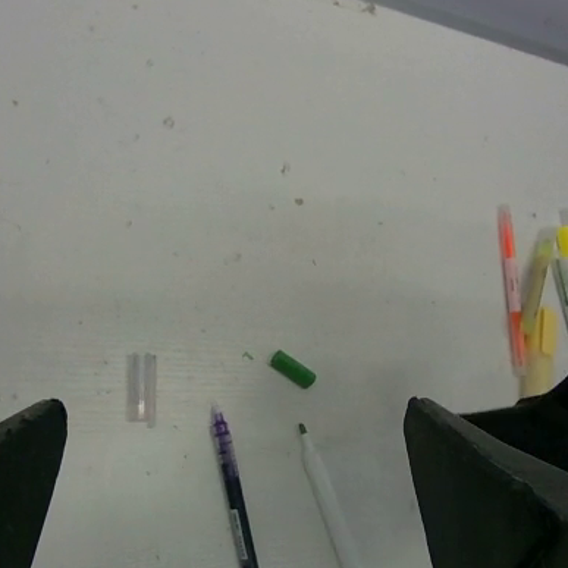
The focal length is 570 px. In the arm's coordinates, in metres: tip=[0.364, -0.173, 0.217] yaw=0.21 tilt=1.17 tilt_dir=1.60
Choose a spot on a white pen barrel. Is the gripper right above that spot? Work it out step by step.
White pen barrel: at (345, 548)
Spot straight below the gripper: (120, 454)
Offset right in the picture: about 0.147 m
Offset up in the picture: about -0.056 m
Picture right, in the arm's axes = (cos(yaw), sin(yaw)) = (cos(0.21), sin(0.21)) = (0.978, 0.208)
Picture up, in the arm's axes = (-sin(yaw), cos(yaw)) = (-0.208, 0.978)
Move = offset right * picture right + offset up * picture up = 0.147 * (0.978, 0.208) + (-0.056) * (-0.208, 0.978) = (0.155, -0.024) m
Target = tip + move = (0.364, -0.173) + (0.155, -0.024) = (0.519, -0.197) m
Length of the move = sqrt(0.155^2 + (-0.024)^2) = 0.157 m
Lined up (within 0.02 m)? 0.157 >= 0.02, so no
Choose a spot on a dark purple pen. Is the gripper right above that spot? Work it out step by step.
Dark purple pen: at (241, 529)
Spot straight below the gripper: (120, 454)
Offset right in the picture: about 0.073 m
Offset up in the picture: about -0.042 m
Picture right, in the arm's axes = (cos(yaw), sin(yaw)) = (cos(0.21), sin(0.21)) = (0.978, 0.208)
Picture up, in the arm's axes = (-sin(yaw), cos(yaw)) = (-0.208, 0.978)
Move = offset right * picture right + offset up * picture up = 0.073 * (0.978, 0.208) + (-0.042) * (-0.208, 0.978) = (0.080, -0.026) m
Target = tip + move = (0.364, -0.173) + (0.080, -0.026) = (0.444, -0.199) m
Length of the move = sqrt(0.080^2 + (-0.026)^2) = 0.084 m
Lined up (within 0.02 m)? 0.084 >= 0.02, so no
